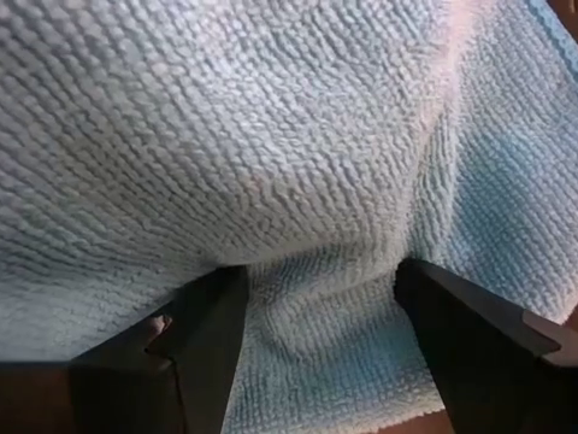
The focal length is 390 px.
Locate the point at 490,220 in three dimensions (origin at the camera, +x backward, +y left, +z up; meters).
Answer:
(-0.099, -0.052, -0.001)

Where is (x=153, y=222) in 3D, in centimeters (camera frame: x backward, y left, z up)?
(-7.9, 2.7, -0.1)

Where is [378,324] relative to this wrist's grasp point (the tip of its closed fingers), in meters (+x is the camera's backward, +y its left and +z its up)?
(0.003, -0.011, -0.011)

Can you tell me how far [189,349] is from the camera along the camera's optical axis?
0.208 feet

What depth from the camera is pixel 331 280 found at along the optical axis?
0.098 metres

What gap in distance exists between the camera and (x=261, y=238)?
0.086 meters

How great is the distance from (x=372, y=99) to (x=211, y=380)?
0.064 metres

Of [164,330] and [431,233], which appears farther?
[431,233]

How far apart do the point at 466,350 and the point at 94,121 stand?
0.081m

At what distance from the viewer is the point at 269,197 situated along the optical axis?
0.078 meters

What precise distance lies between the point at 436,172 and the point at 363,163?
0.080ft

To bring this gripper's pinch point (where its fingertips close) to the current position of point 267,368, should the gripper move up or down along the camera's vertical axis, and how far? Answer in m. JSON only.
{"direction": "down", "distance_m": 0.023}

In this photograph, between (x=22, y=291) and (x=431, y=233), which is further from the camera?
(x=431, y=233)

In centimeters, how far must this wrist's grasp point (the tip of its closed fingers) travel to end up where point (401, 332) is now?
2.1

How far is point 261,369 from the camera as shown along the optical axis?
0.354 ft

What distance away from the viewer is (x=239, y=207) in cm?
7.8

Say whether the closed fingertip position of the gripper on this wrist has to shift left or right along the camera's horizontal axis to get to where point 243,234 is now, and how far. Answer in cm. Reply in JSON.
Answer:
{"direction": "left", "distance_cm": 2.3}

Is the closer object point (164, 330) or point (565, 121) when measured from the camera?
point (164, 330)

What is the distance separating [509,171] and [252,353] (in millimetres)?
82

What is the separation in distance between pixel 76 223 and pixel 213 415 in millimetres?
46

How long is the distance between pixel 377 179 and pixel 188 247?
0.144 feet

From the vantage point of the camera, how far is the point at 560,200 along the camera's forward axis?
0.305ft

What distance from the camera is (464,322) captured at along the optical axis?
0.077 metres

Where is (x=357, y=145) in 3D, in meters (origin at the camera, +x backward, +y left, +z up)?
(-0.082, -0.014, 0.015)

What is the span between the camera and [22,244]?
0.241 ft
